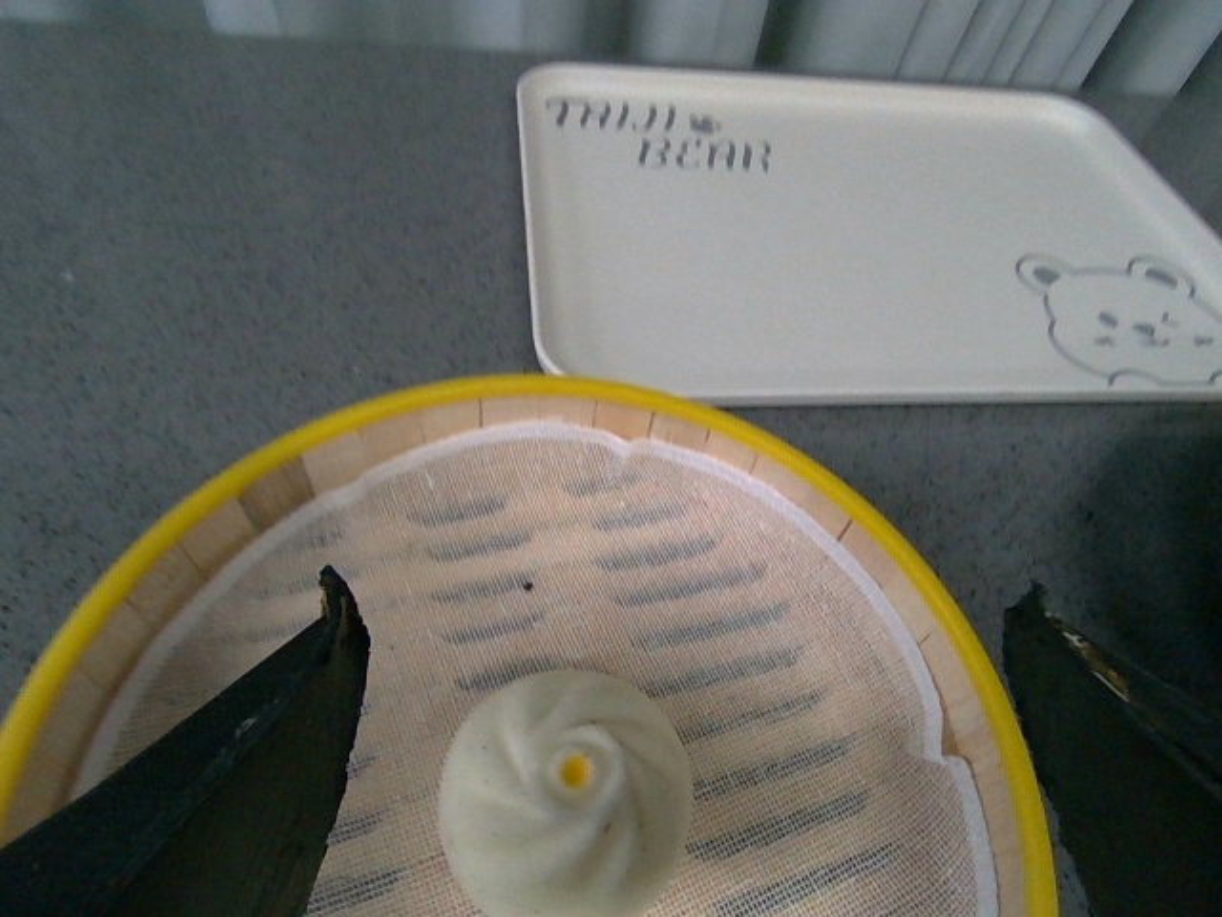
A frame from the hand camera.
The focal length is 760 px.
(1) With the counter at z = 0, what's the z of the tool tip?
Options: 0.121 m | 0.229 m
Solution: 0.121 m
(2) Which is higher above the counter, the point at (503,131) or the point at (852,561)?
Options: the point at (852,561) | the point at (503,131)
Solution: the point at (852,561)
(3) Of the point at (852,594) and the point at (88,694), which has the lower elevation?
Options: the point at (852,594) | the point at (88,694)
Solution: the point at (852,594)
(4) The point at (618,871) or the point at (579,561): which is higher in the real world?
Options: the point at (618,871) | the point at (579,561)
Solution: the point at (618,871)
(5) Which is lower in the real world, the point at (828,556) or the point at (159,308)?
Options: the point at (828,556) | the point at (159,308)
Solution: the point at (159,308)
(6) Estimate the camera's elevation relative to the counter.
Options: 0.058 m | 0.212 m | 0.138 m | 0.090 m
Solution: 0.212 m
